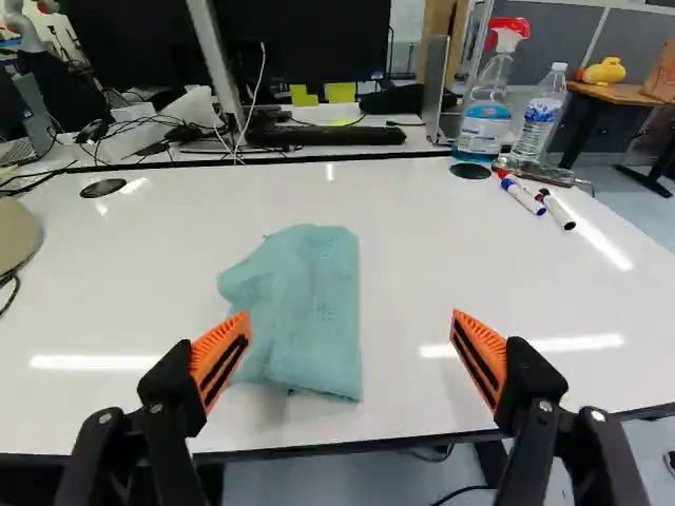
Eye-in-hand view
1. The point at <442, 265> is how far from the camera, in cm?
About 35.3 centimeters.
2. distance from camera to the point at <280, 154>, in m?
About 0.667 meters.
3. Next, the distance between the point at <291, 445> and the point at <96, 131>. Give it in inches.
About 35.1 inches.
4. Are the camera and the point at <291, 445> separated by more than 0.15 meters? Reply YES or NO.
YES.
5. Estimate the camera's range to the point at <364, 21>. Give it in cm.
About 59.1 centimeters.
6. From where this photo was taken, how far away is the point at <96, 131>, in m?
About 0.633 meters.
